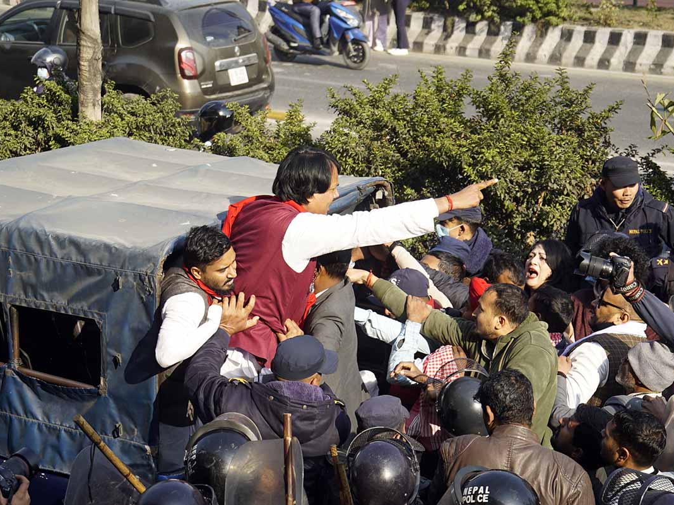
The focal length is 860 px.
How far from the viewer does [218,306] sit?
4.04 m

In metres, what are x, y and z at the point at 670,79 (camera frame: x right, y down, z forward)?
(6.02, -3.12, 15.61)

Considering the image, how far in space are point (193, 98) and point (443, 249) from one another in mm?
5781

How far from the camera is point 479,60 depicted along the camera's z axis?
666 inches

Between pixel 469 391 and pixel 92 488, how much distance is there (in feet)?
5.40

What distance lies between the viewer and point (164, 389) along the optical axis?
4117mm

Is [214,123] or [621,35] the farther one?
[621,35]

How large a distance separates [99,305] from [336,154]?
3.38m

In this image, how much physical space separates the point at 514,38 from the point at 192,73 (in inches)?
179

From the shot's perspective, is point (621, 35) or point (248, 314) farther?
point (621, 35)

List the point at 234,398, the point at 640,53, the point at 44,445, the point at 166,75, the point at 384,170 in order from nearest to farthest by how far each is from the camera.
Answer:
the point at 234,398, the point at 44,445, the point at 384,170, the point at 166,75, the point at 640,53

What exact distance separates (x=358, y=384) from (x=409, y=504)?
1.38 metres

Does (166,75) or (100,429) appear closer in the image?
(100,429)

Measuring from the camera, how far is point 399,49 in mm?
17348

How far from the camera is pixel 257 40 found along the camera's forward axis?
11.4 meters

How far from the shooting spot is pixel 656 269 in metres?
5.32

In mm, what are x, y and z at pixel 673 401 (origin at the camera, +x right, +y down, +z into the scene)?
(1445, 642, 3711)

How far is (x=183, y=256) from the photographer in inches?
162

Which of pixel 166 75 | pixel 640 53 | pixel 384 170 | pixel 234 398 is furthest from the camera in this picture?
pixel 640 53

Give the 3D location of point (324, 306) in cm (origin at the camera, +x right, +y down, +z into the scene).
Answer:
(-6, 28, 444)

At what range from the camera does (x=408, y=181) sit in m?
7.06

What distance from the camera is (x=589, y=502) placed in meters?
3.30

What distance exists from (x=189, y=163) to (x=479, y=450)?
313 cm
